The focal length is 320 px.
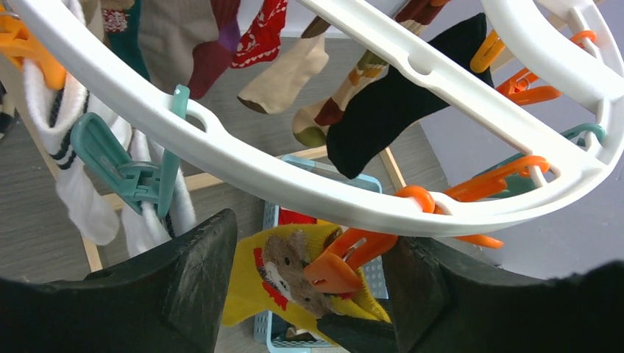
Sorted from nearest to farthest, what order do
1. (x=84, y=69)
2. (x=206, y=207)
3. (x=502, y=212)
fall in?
(x=84, y=69) → (x=502, y=212) → (x=206, y=207)

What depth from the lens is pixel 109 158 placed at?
0.404 ft

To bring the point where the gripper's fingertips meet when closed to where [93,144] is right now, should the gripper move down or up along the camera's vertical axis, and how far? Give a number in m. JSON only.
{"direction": "up", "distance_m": 0.031}

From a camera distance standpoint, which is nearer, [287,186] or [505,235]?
[287,186]

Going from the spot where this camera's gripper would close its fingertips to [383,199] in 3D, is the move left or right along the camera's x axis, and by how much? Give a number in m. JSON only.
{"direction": "right", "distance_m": 0.022}

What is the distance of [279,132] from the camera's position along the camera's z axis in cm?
63.6

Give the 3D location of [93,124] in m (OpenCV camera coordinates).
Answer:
(-0.080, -0.020, 0.115)

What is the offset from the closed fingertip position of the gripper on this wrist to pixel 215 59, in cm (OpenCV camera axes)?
(-11.9, -16.8, 25.1)

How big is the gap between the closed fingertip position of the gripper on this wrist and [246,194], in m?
0.422

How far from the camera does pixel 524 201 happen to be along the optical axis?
0.106 metres

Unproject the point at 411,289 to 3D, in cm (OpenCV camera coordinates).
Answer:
(3.1, 3.4, 9.8)

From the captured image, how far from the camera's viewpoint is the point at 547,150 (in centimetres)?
12.7

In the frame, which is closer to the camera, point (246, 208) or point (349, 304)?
point (349, 304)

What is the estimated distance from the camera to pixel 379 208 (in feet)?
0.280

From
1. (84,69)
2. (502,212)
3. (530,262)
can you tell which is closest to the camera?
(84,69)

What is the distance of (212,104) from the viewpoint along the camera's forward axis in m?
0.586

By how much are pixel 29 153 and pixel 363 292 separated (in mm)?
502

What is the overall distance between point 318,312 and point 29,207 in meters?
0.442

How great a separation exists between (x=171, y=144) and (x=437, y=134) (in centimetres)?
86.5

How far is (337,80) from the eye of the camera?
2.535ft

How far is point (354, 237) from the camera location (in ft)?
0.393

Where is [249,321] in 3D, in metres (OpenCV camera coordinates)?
(-0.095, 0.219, 0.485)

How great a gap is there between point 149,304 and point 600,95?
0.724 ft

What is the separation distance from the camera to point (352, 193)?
0.084 meters

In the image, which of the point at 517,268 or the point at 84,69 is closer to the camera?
the point at 84,69

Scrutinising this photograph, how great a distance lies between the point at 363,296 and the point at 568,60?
164mm

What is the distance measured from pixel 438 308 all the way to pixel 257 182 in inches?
2.13
